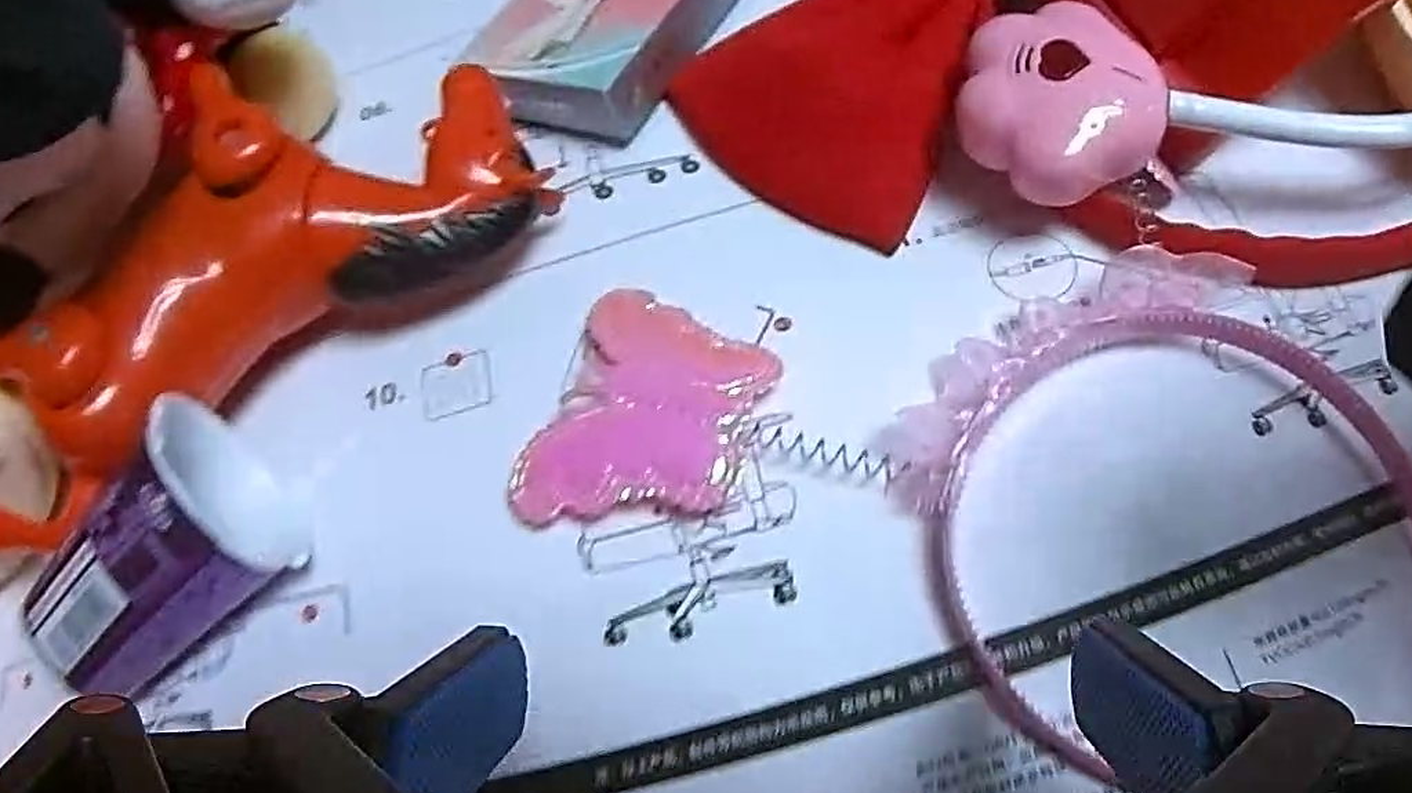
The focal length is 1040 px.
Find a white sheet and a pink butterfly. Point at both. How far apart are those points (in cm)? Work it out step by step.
White sheet: at (1040, 781), depth ~ 18.5 cm
Pink butterfly: at (639, 429), depth ~ 23.1 cm
Difference in the image plane ~ 10.5 cm
Depth difference = 23.1 - 18.5 = 4.6 cm
Straight-line distance = sqrt(difference in the image plane**2 + depth difference**2) = sqrt(10.5**2 + 4.6**2) = 11.5 cm
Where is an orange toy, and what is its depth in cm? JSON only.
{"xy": [280, 257], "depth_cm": 22.2}
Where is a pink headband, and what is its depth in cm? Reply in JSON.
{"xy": [1205, 505], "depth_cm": 20.9}
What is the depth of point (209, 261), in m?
0.216
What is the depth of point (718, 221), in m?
0.260
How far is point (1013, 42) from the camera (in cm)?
23.3
